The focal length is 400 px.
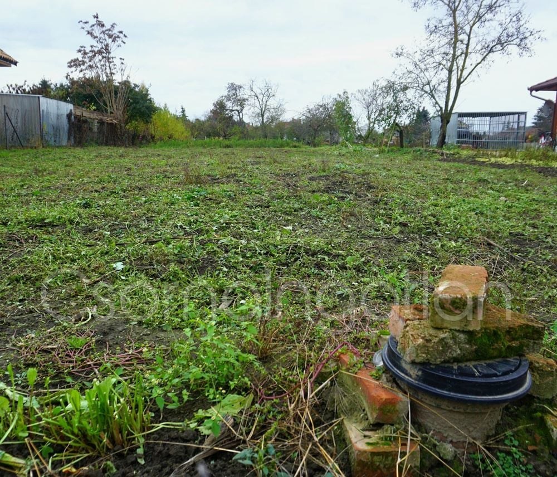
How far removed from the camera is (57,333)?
6.30ft

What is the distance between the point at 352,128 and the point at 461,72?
22.4 ft

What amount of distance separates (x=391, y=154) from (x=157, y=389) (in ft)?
45.3

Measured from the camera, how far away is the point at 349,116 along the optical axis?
2244cm

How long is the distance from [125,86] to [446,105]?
14.7 m

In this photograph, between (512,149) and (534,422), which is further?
(512,149)

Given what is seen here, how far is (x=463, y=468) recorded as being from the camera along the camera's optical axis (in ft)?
3.84

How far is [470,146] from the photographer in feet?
59.3

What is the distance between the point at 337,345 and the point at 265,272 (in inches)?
44.9

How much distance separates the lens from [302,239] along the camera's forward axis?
3.25 m

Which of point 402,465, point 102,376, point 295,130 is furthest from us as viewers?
point 295,130

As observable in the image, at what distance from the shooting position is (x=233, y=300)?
229cm

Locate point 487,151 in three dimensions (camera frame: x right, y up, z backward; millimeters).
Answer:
(7437, 3100, -14055)

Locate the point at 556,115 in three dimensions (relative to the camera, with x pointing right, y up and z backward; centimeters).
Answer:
(1035, 457, -1471)

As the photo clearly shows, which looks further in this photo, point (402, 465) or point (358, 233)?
point (358, 233)

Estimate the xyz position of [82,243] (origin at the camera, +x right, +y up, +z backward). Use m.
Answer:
(-1.59, -0.04, -3.20)

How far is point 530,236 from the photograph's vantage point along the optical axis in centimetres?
359

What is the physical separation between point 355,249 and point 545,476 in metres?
2.12

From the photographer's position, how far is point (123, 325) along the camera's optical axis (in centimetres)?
204

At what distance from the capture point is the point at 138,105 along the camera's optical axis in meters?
19.4

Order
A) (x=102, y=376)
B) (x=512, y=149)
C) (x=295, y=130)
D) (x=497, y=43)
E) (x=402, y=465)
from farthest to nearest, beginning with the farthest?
(x=295, y=130), (x=497, y=43), (x=512, y=149), (x=102, y=376), (x=402, y=465)

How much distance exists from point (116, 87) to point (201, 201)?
17.6m

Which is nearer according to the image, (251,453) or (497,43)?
(251,453)
